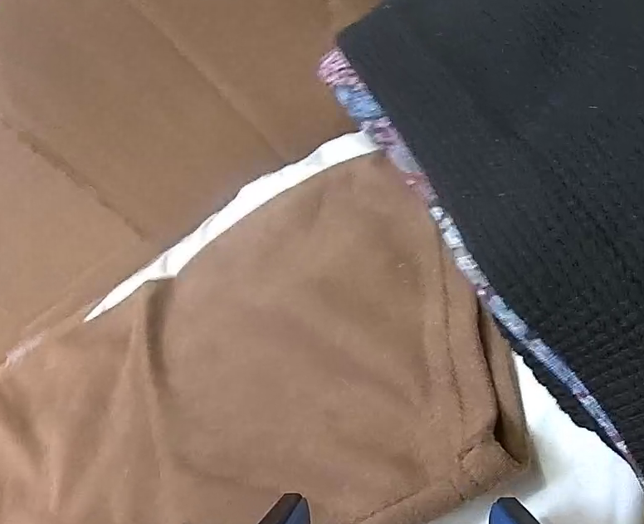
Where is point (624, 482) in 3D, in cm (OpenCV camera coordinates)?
(8.7, 6.2, 15.3)

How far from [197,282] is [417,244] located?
14.6 cm

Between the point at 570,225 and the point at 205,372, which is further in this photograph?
the point at 205,372

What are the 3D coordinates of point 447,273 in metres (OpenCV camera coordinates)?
(0.051, 0.004, 0.247)

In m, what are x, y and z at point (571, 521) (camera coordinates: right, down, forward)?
(0.072, 0.074, 0.155)

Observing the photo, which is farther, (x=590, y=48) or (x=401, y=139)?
(x=401, y=139)

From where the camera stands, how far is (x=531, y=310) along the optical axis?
0.415 ft

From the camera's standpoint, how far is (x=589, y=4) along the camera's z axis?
147mm

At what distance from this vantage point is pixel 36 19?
13.39 inches

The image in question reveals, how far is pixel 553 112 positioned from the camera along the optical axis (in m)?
0.14

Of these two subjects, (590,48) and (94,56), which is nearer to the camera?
(590,48)

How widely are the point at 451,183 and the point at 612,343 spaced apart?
5.4 cm

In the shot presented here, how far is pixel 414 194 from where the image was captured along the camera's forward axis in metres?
0.29

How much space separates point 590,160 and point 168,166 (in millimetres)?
354

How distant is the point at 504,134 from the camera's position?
143 millimetres

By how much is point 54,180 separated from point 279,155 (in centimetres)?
17.4

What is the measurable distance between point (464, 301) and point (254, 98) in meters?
0.23

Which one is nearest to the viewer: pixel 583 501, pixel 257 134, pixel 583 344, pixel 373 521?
pixel 583 344

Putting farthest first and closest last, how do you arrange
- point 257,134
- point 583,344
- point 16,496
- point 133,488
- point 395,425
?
1. point 257,134
2. point 16,496
3. point 133,488
4. point 395,425
5. point 583,344

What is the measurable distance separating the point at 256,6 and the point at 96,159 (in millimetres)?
163

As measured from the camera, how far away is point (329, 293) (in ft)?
0.91

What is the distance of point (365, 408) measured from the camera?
22.3cm

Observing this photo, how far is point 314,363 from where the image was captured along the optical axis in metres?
0.26
